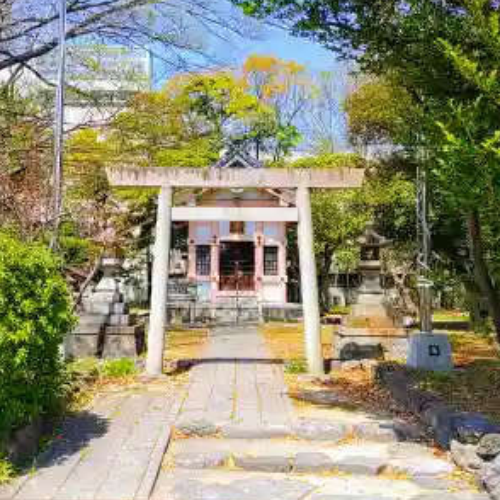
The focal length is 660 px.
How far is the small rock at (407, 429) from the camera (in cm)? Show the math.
Edges: (392, 429), (425, 432)
Real size ≈ 34.0 cm
Size in the image = √((425 - 392)² + (432 - 429)²) = 33 px
Distance = focal length × real size / size in the image = 660 × 34.0 / 33 = 680.0 cm
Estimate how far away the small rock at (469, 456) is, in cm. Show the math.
Edges: (449, 452), (484, 462)
Real size ≈ 32.3 cm
Size in the image = √((484 - 449)² + (462 - 452)²) = 36 px
Distance = focal length × real size / size in the image = 660 × 32.3 / 36 = 592.2 cm
